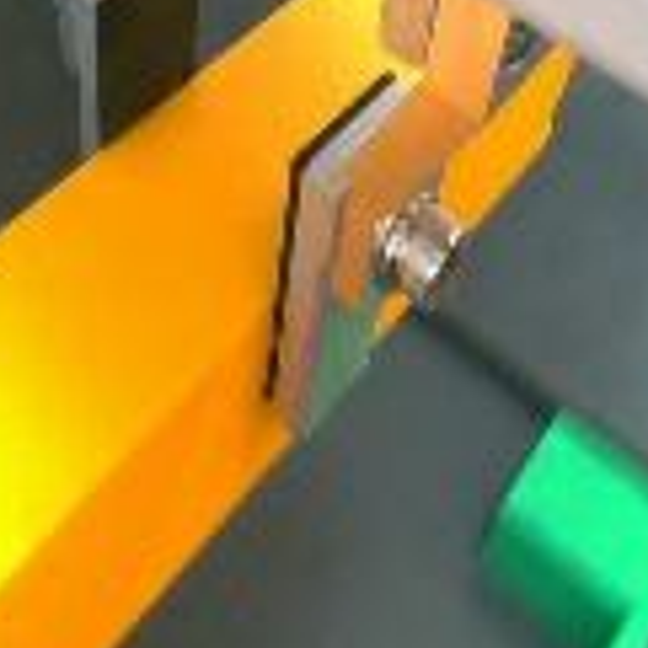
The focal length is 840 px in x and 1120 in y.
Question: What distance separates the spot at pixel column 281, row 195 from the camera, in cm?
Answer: 15.9cm

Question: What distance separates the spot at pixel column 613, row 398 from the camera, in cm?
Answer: 38.3cm

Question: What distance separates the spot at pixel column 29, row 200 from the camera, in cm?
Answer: 29.0cm

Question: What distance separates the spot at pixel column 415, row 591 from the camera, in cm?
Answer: 33.4cm

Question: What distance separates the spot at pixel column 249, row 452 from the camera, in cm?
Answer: 16.2cm

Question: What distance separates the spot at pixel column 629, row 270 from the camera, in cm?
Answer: 38.3cm

